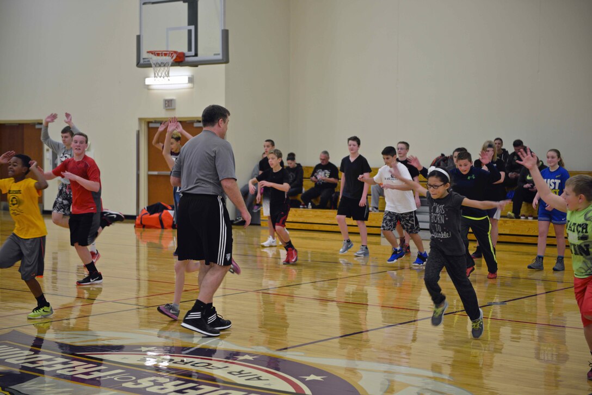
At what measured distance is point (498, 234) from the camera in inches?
553

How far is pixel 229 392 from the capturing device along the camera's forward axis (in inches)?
165

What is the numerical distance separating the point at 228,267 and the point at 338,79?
1264 cm

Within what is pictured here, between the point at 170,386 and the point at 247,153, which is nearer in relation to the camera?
the point at 170,386

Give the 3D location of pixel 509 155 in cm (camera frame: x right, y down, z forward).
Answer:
(471, -93, 1475)

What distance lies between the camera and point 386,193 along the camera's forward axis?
10594mm

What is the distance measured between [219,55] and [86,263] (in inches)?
338

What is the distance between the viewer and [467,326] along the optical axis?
6.29 meters

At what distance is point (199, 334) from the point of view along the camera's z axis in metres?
5.86

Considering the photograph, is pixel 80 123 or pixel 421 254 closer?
pixel 421 254

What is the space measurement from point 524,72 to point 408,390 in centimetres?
1286

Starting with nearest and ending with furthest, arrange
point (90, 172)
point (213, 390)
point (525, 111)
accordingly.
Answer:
point (213, 390) → point (90, 172) → point (525, 111)

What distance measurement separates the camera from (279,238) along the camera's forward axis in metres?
10.5

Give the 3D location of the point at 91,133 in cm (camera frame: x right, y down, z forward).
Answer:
(-577, -182, 1883)

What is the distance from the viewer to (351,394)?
4223 mm

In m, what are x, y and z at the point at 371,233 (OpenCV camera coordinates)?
(1.74, 0.82, 15.45)

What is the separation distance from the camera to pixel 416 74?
54.9 ft

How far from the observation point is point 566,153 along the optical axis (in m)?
15.2

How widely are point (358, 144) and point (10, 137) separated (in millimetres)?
13460

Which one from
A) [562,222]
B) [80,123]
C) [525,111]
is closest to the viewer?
[562,222]

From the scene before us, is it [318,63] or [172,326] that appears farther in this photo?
[318,63]

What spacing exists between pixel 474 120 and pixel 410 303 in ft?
31.8

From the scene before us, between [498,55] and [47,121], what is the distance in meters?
10.7
